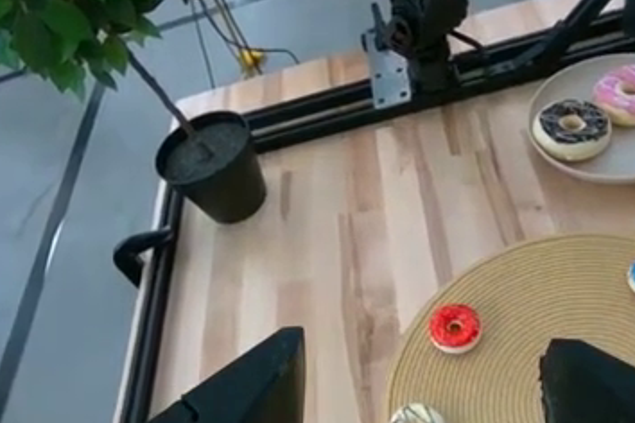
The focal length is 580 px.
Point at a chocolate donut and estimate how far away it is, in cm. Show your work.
Pixel: (573, 122)
Edge pixels: (533, 129), (610, 129)
Span in the image = 610 - 533 = 77 px
Physical span: about 8.1 cm
Distance = focal length * physical span / span in the image = 580 * 8.1 / 77 = 61.0 cm
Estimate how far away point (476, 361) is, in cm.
53.7
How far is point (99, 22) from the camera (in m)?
0.47
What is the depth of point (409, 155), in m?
0.72
